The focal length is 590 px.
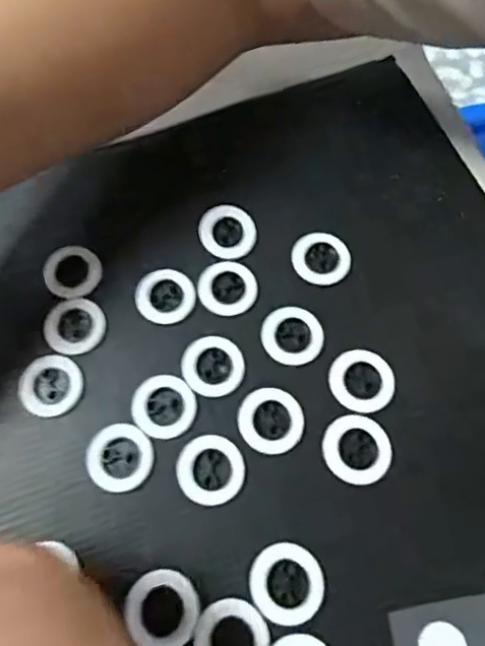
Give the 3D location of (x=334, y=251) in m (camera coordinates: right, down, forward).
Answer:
(0.047, -0.038, 0.300)

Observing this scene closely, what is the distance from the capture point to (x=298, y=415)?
0.278m

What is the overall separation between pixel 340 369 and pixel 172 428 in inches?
3.24

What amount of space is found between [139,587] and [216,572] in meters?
0.032

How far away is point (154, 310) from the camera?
295 millimetres

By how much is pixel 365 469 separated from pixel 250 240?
122 mm

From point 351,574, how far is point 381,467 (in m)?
0.044

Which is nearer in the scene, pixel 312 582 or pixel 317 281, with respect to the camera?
pixel 312 582

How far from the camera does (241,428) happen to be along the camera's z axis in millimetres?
278

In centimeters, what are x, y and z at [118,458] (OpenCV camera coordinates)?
(-5.6, 5.8, 27.3)

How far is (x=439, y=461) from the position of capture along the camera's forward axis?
289 millimetres

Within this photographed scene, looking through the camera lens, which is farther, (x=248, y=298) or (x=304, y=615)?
(x=248, y=298)

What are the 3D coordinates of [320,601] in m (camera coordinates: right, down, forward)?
(0.031, 0.108, 0.256)

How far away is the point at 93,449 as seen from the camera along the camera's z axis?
27.6cm

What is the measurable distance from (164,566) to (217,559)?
0.073 ft

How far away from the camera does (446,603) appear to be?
0.257 meters

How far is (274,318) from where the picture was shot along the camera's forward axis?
0.292 meters

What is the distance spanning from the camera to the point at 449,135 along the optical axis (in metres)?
0.338

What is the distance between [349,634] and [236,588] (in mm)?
47

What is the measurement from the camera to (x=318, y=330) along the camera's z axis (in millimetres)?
289
